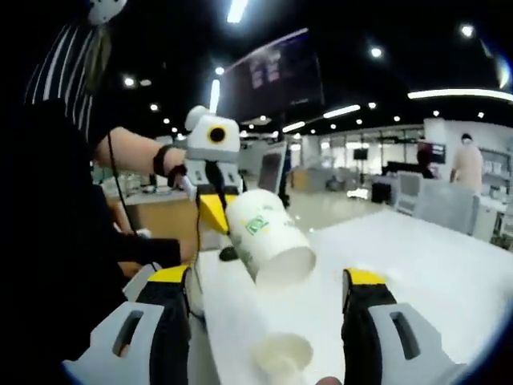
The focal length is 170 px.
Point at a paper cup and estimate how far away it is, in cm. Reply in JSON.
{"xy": [276, 254], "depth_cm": 11.6}
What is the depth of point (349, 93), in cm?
324.1
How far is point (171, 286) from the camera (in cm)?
7.6
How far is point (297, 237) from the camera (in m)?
0.128
